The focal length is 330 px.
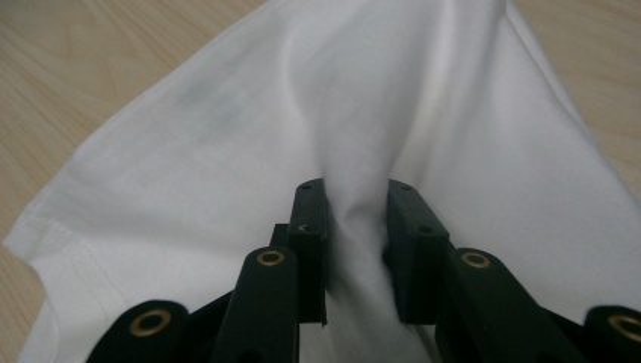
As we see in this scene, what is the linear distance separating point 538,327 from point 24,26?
0.852 feet

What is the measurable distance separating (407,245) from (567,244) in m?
0.05

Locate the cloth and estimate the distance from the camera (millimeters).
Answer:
(227,114), 116 millimeters

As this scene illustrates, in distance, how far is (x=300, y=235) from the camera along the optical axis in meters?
0.07

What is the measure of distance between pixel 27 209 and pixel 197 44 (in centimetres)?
10.0

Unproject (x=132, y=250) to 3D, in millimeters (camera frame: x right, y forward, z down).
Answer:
(-54, 93, 20)

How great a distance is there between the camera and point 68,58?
168mm

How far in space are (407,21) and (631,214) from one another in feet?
0.29

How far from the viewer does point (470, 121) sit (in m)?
0.10

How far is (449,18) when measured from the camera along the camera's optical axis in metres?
0.11

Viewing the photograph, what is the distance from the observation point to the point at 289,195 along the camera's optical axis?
9.5 cm

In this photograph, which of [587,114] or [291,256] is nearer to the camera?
[291,256]

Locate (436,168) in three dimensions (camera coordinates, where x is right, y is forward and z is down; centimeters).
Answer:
(3.5, 10.0, -0.4)

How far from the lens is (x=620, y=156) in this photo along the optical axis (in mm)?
117

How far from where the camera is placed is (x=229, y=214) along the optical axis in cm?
9.3

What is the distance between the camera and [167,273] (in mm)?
89

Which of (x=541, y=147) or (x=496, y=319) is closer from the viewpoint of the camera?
(x=496, y=319)
